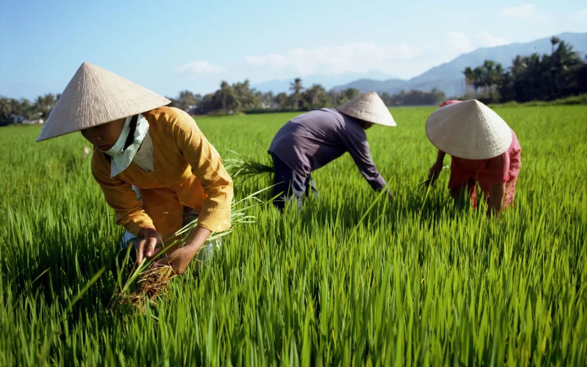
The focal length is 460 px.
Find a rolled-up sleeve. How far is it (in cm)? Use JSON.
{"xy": [206, 173], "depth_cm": 152.5}
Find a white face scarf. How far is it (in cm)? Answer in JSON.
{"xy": [130, 151], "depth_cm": 148.6}
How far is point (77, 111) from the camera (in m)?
1.288
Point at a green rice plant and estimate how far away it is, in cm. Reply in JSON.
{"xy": [163, 274], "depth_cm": 137.7}
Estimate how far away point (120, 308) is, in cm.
134.2
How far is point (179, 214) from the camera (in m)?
1.889
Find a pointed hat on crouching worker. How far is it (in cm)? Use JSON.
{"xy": [97, 101], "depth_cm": 130.8}
